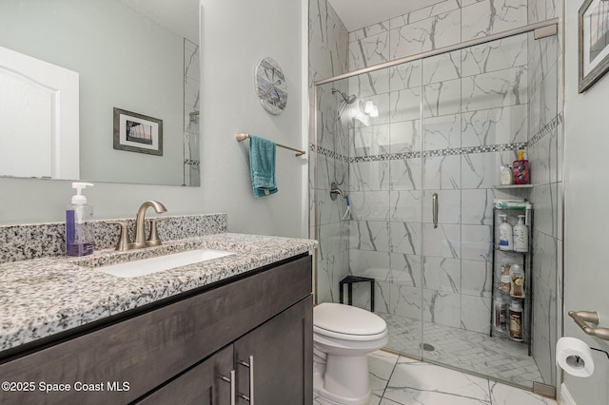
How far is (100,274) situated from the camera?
23.5 inches

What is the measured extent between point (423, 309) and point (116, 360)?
6.98 feet

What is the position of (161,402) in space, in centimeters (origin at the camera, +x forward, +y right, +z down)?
(52, -27, 38)

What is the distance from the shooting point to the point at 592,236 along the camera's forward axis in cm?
104

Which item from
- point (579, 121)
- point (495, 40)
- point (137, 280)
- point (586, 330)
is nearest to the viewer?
point (137, 280)

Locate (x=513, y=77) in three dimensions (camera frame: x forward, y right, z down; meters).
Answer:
(1.97, 1.50, -0.90)

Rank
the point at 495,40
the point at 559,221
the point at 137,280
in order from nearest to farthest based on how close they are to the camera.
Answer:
the point at 137,280 → the point at 559,221 → the point at 495,40

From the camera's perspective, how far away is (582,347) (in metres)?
0.83

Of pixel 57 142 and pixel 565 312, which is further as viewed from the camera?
pixel 565 312

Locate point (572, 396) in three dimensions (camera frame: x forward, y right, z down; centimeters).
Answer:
(125, 123, 89)

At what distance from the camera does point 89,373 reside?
16.7 inches

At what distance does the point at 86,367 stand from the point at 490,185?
238 cm

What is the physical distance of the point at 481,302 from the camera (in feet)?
6.73

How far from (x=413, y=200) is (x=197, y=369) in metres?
1.93

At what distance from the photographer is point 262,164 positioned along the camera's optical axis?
1.55m

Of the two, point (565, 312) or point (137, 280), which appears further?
point (565, 312)

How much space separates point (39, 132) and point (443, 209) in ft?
7.42

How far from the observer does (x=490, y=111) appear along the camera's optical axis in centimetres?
202

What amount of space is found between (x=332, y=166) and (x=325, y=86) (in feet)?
2.16

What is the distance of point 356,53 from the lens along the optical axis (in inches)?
111

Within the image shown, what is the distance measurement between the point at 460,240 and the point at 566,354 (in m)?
1.31

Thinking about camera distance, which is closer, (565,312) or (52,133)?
(52,133)

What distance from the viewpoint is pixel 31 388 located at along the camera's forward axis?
1.19ft
